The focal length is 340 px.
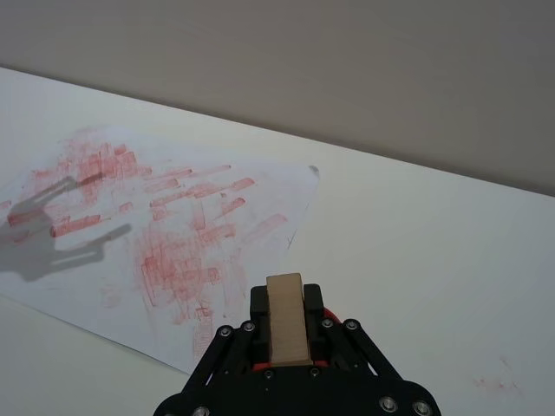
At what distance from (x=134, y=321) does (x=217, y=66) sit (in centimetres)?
26.2

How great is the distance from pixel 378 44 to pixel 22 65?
0.532 metres

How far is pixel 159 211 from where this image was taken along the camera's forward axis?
30.4cm

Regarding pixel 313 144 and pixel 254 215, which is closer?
pixel 254 215

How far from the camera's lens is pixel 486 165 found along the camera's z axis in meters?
0.297

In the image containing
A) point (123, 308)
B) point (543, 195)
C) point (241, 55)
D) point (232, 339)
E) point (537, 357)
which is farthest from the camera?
point (241, 55)

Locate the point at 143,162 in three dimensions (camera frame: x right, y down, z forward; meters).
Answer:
(-0.137, -0.047, 0.348)

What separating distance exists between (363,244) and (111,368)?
0.196 metres

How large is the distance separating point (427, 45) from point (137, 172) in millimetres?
280

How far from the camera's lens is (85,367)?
0.221m

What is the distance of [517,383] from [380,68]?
0.795 ft

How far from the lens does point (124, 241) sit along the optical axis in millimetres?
287

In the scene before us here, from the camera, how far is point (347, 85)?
30.9cm

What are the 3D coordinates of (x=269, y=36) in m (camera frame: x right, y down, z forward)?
(-0.007, -0.157, 0.311)

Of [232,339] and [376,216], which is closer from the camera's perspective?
[232,339]

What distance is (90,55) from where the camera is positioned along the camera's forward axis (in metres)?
0.434

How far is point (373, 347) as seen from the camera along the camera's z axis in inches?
5.28

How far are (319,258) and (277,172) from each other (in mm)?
101

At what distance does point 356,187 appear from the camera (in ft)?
0.998

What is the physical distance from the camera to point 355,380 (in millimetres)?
107

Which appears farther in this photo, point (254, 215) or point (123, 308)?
point (254, 215)

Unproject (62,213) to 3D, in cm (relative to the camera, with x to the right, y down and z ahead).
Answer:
(-19.8, 0.5, 31.1)

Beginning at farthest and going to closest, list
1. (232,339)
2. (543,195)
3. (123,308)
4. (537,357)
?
1. (543,195)
2. (123,308)
3. (537,357)
4. (232,339)
